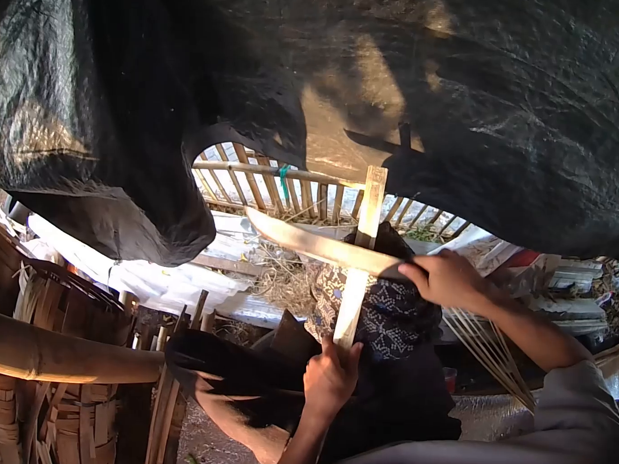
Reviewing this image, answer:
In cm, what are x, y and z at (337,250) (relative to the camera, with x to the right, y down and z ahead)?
(4.0, 2.6, 38.9)

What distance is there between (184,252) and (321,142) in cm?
61.8

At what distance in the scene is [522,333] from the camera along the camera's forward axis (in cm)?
27.2

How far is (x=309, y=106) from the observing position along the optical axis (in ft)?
2.08

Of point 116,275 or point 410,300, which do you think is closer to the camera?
point 410,300

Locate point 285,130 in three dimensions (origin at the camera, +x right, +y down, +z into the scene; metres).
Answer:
(-0.074, -0.297, 0.775)

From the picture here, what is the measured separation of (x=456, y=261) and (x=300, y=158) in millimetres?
657

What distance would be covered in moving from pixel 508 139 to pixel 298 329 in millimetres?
762

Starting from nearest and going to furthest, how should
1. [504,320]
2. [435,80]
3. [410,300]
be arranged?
[504,320] < [410,300] < [435,80]

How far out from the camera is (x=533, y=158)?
500 mm

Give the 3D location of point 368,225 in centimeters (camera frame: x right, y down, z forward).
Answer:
(8.7, -1.0, 40.4)

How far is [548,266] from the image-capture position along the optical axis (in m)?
1.03

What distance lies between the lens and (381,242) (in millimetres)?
403

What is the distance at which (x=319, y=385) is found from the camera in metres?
0.35

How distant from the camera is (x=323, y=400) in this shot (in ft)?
1.09

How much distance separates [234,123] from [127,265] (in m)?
1.01

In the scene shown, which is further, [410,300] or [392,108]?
[392,108]

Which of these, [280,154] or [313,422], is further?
[280,154]

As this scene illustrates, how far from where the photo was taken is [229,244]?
4.579ft

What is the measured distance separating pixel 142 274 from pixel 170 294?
241 millimetres

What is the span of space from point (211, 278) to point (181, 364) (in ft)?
2.81

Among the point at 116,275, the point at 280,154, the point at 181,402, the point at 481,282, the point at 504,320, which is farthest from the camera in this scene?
the point at 116,275

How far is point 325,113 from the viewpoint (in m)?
0.64
